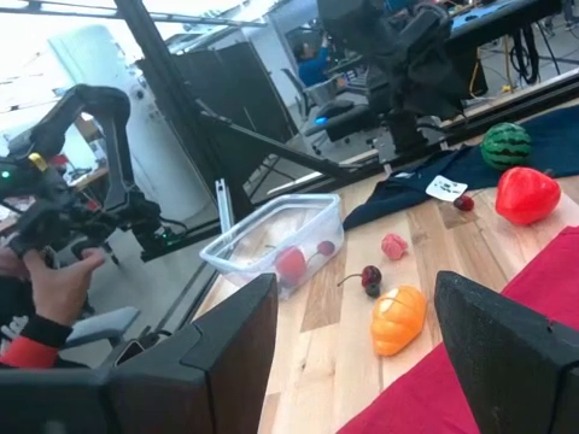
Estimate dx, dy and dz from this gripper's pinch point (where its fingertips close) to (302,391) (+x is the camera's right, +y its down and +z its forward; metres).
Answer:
(-0.008, 0.132, 0.233)

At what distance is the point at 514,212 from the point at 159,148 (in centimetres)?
468.3

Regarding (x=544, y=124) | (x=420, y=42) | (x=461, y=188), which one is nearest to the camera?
(x=420, y=42)

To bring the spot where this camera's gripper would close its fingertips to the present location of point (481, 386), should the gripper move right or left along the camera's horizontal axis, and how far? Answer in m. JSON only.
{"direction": "right", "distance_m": 0.021}

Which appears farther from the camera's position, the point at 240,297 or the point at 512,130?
the point at 512,130

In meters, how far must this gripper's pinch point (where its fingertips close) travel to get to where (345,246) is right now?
0.438

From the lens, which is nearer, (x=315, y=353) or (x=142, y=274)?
(x=315, y=353)

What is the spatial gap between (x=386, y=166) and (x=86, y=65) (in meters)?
4.480

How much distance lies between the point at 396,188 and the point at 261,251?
0.757ft

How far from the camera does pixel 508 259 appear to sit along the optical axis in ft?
1.185

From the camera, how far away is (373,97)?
0.675m

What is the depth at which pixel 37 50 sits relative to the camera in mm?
4071

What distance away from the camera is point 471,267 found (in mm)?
379

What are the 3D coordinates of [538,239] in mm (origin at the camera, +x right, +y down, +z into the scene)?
(244, 22, 367)

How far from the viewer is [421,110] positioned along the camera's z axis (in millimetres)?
556

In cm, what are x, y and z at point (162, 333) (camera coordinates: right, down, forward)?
(-16.6, 15.3, 53.1)

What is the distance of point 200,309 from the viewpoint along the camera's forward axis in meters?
0.583

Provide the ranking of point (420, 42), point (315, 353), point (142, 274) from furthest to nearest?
point (142, 274) → point (420, 42) → point (315, 353)

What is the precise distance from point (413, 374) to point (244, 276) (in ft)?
0.805

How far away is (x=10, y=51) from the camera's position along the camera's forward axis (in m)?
3.947

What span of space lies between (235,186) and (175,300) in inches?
96.49

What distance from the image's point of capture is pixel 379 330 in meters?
0.331

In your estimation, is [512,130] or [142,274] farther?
[142,274]

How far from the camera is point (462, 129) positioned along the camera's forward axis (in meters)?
0.695

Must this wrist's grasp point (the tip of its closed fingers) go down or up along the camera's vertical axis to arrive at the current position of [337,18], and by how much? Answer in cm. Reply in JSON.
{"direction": "up", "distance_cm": 25.4}

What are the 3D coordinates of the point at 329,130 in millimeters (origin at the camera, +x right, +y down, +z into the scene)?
(118, -248, 1131)

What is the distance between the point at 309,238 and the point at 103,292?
3.900m
